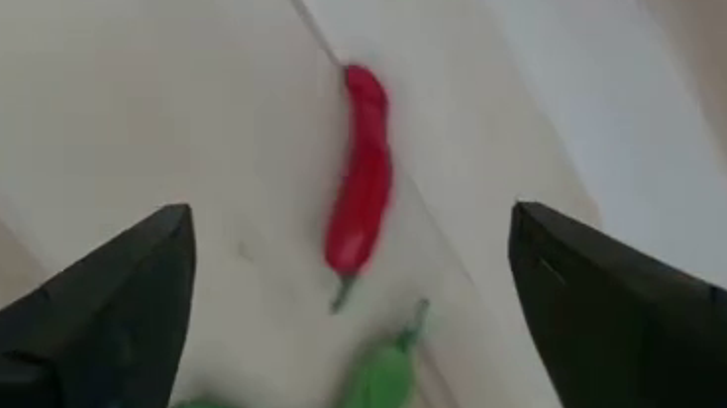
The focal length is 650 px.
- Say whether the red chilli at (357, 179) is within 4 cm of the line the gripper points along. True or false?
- True.
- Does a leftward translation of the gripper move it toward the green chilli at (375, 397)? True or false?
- False.
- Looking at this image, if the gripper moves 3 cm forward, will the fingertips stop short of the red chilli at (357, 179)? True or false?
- True.
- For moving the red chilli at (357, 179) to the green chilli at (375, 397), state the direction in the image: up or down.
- Down.
